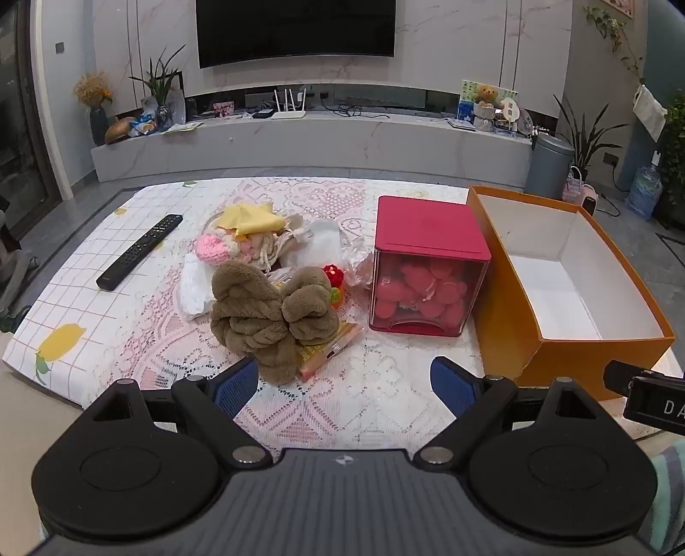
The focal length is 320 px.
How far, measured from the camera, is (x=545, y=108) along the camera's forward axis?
1.550 m

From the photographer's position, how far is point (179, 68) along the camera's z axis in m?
1.552

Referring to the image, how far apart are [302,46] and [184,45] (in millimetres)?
836

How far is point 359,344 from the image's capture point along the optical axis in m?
0.366

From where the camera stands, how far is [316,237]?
1.381 ft

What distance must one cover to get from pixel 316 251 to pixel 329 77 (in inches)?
68.40

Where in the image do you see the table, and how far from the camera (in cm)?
(129,265), 46.5 cm

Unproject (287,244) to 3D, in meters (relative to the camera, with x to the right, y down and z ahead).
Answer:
(-0.075, -0.058, 0.418)

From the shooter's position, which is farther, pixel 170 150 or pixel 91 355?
pixel 170 150

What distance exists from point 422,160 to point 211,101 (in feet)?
4.825

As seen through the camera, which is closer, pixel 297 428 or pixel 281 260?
pixel 297 428

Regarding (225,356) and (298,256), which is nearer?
(225,356)

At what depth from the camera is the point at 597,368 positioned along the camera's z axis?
0.235 m

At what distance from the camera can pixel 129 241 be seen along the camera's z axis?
0.537 metres

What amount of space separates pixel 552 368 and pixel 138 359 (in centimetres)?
46.1

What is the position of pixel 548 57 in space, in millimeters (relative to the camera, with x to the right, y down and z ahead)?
(1292, -1468, 1297)

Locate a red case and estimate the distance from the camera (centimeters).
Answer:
(430, 240), 32.5 centimeters

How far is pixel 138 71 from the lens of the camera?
152.5cm

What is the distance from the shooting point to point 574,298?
15.82 inches
